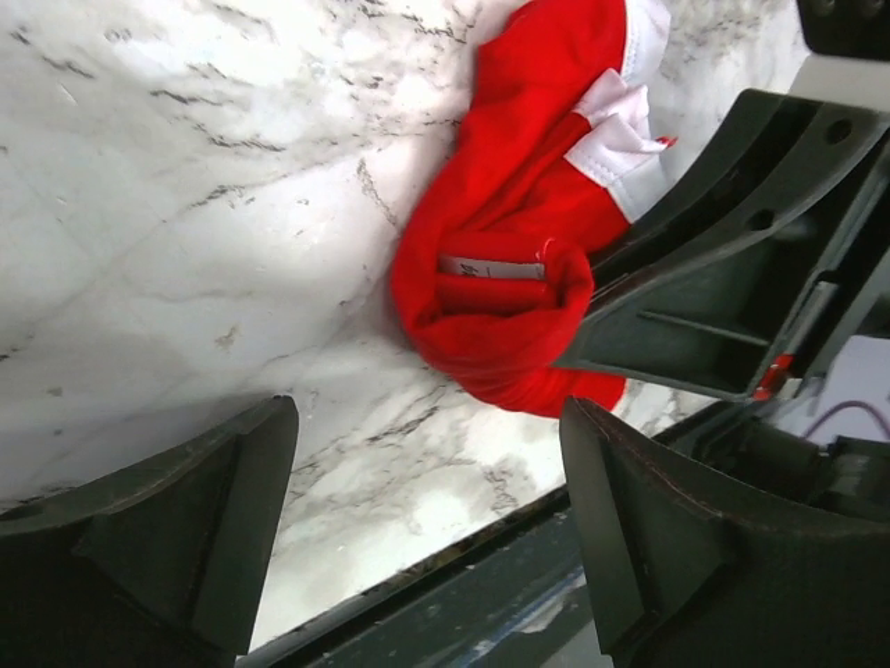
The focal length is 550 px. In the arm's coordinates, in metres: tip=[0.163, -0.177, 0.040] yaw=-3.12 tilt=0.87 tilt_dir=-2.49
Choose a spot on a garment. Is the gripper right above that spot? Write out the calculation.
Garment: pixel (554, 167)
Where the gripper would land: (360, 373)
Gap right in the image ~ 0.066 m
Gap up in the image ~ 0.059 m
Image right, in the arm's axes = (cos(yaw), sin(yaw)) = (cos(-3.12), sin(-3.12)) = (-1.000, -0.022)
Image up, in the arm's axes = (-sin(yaw), cos(yaw)) = (0.022, -1.000)
Move = gap right * image right + gap up * image up = 0.066 * (-1.000, -0.022) + 0.059 * (0.022, -1.000) = (-0.065, -0.060) m
New position = tip + move = (0.163, -0.177) + (-0.065, -0.060) = (0.098, -0.237) m
Distance to move = sqrt((-0.065)**2 + (-0.060)**2) = 0.088 m
Lined up (within 0.02 m)? 0.088 >= 0.02, so no
